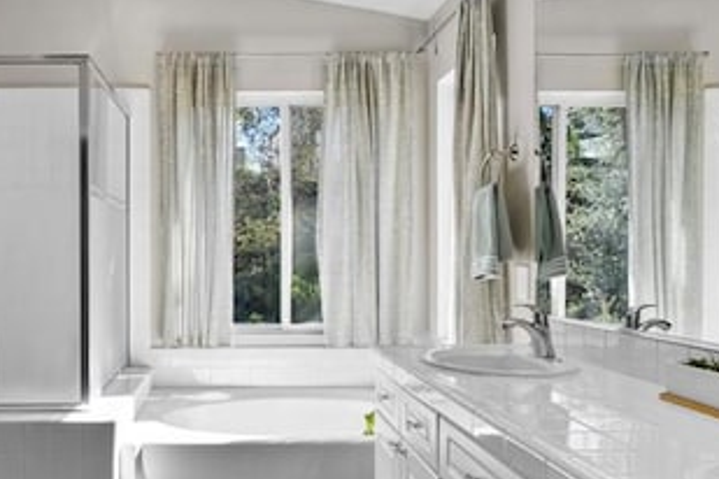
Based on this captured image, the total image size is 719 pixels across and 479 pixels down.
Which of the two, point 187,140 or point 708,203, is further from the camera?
point 187,140

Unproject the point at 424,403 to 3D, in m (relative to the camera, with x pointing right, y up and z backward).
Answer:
(0.15, -0.42, -1.90)

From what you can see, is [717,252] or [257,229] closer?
[717,252]

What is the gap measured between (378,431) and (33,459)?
1.22 m

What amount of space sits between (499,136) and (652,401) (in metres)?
1.41

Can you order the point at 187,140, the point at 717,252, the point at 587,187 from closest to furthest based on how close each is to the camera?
the point at 717,252, the point at 587,187, the point at 187,140

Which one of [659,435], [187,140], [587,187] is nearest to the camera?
[659,435]

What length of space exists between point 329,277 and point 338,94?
0.93 meters

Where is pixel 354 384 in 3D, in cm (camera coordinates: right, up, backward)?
(-4, -74, -373)

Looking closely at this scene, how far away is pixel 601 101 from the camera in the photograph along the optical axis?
7.11ft

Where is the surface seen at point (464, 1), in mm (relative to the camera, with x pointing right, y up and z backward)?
(400, 964, -3149)

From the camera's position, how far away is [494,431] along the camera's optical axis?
1426mm

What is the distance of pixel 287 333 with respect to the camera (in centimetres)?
383

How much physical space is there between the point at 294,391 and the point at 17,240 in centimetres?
154

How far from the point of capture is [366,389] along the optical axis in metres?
3.71

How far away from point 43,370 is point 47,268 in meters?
0.39

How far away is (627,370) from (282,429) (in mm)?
1802

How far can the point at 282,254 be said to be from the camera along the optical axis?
386 cm

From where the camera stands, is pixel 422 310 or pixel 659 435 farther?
pixel 422 310

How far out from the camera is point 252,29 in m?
3.75

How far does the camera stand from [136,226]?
359cm

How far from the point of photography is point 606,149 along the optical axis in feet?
7.03

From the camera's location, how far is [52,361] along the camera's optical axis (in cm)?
260
